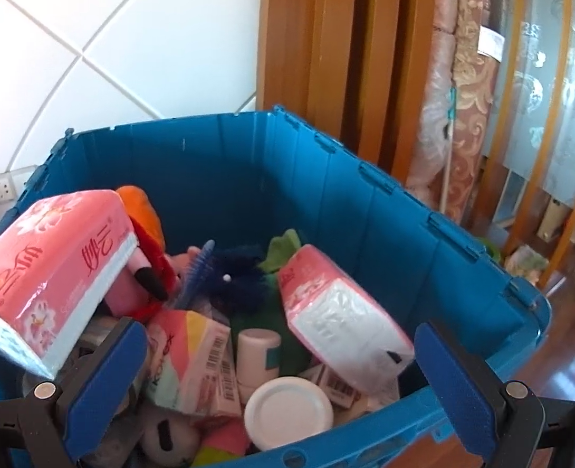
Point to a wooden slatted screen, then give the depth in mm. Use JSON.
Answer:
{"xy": [340, 12], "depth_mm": 621}

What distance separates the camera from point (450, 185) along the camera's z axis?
3.310 ft

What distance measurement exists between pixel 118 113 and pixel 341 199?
2.038 ft

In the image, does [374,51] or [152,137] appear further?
[374,51]

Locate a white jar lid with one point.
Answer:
(287, 403)

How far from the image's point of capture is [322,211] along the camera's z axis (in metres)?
0.440

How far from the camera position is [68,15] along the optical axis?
19.62 inches

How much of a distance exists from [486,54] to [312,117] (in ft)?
2.042

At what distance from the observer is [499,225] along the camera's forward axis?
3.842 ft

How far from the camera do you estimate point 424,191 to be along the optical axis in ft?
3.314

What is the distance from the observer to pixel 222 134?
590mm

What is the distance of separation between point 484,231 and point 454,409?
1389 mm

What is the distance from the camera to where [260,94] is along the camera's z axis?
726 millimetres

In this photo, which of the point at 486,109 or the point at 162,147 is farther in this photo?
the point at 486,109

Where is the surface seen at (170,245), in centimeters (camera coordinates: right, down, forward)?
(-24.8, 2.6, 66.3)

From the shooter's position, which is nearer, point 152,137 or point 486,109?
point 152,137

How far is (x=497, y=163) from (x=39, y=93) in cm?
152.1

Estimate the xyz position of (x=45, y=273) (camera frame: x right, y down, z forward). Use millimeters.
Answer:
(-138, 24, 148)

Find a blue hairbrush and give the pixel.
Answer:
[194, 271]

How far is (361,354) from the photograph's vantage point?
0.766 ft

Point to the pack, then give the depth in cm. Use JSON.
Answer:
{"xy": [49, 271], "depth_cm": 15.1}
